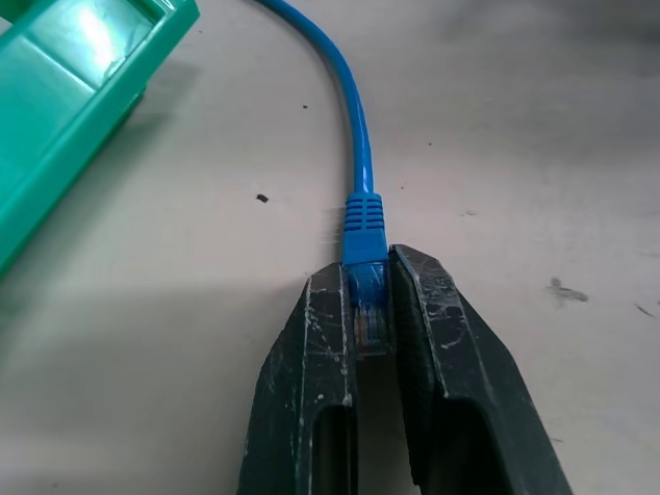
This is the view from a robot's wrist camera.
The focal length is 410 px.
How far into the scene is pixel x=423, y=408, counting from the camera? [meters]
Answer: Looks like 0.065 m.
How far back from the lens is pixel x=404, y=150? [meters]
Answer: Depth: 0.121 m.
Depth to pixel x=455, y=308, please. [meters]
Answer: Around 0.071 m.
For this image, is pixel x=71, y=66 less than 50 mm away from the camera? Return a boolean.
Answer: false
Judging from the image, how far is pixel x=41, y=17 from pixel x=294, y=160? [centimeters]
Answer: That's roughly 7.2 cm.
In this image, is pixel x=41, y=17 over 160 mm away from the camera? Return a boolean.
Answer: false
